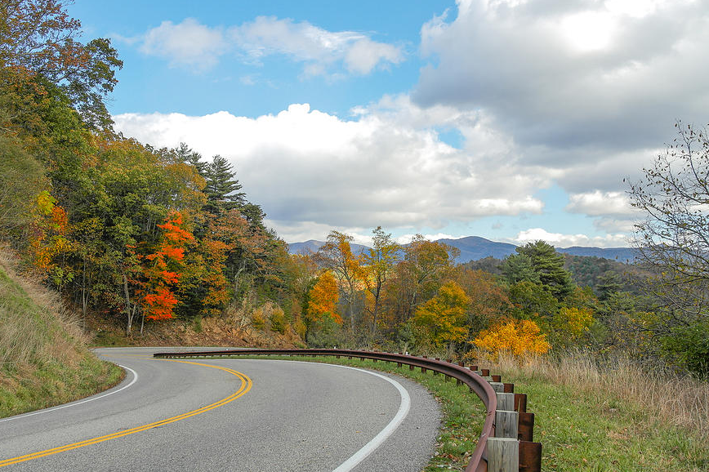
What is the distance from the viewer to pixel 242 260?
159 ft

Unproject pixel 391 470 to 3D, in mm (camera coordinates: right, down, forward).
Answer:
(391, 2464, 4604)

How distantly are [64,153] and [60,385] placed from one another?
1877 centimetres

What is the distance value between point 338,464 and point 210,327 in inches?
1672

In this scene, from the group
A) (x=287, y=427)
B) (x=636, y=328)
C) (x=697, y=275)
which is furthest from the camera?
(x=636, y=328)

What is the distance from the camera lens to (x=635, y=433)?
19.6 ft

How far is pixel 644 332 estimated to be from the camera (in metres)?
13.4

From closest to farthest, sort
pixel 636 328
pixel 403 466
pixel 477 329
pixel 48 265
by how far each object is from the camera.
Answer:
1. pixel 403 466
2. pixel 636 328
3. pixel 48 265
4. pixel 477 329

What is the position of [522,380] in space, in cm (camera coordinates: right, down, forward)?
(390, 337, 1018)

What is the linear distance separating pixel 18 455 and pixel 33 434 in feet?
4.88

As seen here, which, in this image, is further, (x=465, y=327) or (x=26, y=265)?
(x=465, y=327)

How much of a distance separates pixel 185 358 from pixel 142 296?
1261 centimetres

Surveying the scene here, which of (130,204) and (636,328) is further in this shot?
(130,204)

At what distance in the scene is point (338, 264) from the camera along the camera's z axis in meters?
44.5

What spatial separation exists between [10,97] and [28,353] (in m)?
15.5

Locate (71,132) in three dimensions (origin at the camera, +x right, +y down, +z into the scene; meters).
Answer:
(-16.51, -6.02, 25.75)

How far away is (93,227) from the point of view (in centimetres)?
3434

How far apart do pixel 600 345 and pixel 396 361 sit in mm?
7481

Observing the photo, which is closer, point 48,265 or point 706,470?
point 706,470

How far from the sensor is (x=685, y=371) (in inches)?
484

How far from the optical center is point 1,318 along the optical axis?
12.3 m

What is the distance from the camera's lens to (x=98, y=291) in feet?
117

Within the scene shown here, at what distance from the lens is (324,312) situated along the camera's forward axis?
52.5 metres
